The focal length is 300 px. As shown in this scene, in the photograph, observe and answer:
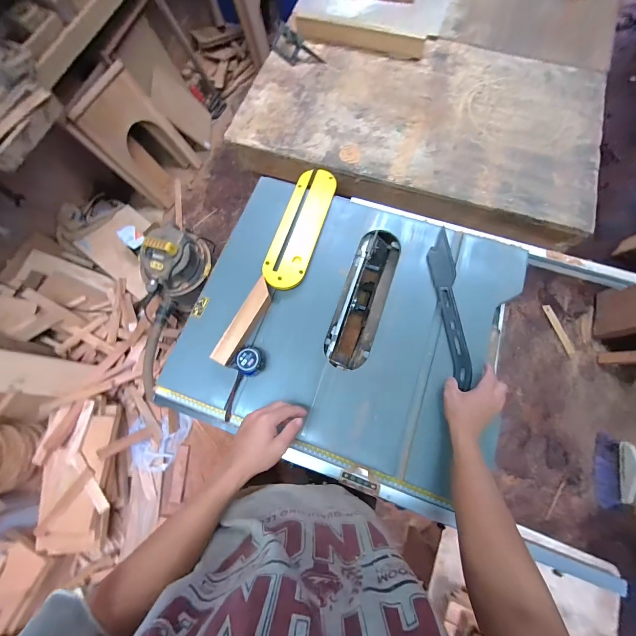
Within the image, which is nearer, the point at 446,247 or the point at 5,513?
the point at 446,247

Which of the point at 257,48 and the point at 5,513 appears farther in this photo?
the point at 257,48

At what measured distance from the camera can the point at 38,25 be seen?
1.261 meters

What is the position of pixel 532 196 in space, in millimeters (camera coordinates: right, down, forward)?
(551, -313, 771)

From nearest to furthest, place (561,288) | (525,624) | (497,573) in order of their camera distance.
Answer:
(525,624) → (497,573) → (561,288)

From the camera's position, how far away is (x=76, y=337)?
1557 mm

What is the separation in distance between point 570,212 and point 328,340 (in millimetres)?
717

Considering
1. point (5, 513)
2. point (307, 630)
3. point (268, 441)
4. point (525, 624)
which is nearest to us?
point (307, 630)

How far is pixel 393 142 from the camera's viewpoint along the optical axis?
857 millimetres

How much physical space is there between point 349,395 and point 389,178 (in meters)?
0.584

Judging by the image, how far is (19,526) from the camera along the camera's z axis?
49.81 inches

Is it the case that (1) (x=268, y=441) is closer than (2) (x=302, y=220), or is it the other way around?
(1) (x=268, y=441)

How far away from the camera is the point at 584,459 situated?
139.3cm

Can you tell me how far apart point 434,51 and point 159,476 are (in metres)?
2.018

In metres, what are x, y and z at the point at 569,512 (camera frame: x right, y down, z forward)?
(1.126, 0.870, 1.346)

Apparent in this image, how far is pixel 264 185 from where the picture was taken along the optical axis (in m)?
0.777

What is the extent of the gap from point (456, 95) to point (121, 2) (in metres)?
1.777

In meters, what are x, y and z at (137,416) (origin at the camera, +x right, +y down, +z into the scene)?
(-0.871, 0.474, 1.446)

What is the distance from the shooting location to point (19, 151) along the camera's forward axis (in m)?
1.149

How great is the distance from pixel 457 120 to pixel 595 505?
5.562 ft

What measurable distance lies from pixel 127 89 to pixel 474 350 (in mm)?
2180

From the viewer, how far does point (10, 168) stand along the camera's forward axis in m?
1.154

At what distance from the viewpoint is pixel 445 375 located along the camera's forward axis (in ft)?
2.018
